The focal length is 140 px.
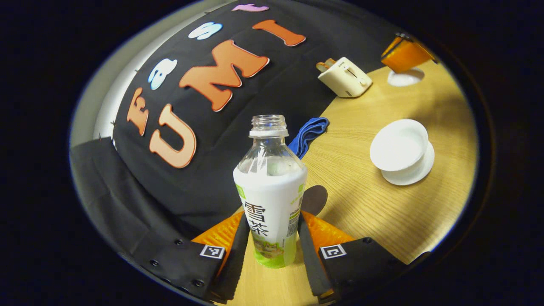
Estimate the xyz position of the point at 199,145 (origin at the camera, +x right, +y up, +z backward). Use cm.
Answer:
(-31.5, 5.1, -53.6)

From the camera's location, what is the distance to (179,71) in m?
0.419

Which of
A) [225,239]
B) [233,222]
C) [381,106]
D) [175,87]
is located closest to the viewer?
[225,239]

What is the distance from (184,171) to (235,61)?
62.7 cm

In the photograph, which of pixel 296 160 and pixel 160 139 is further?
pixel 160 139

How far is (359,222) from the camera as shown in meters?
0.122

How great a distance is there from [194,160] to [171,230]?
470 mm

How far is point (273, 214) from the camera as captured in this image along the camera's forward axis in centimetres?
8.7

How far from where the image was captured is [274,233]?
95 millimetres

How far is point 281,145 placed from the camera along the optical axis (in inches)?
3.70

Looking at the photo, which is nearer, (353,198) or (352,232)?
(352,232)

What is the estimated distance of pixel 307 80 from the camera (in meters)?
0.530

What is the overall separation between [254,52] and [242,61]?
0.084 metres

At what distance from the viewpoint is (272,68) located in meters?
0.487

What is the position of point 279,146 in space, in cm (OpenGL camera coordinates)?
(0.5, 0.7, -9.3)

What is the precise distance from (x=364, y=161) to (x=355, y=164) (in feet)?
0.065

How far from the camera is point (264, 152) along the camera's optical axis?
90 millimetres

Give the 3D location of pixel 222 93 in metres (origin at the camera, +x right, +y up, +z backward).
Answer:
(-0.203, 0.292, -0.482)

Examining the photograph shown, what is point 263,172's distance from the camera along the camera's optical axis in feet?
0.268

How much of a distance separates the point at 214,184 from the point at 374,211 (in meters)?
0.627

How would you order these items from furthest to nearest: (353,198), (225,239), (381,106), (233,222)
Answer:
1. (381,106)
2. (353,198)
3. (233,222)
4. (225,239)

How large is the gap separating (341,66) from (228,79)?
44.0cm

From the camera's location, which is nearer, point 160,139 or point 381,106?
point 381,106
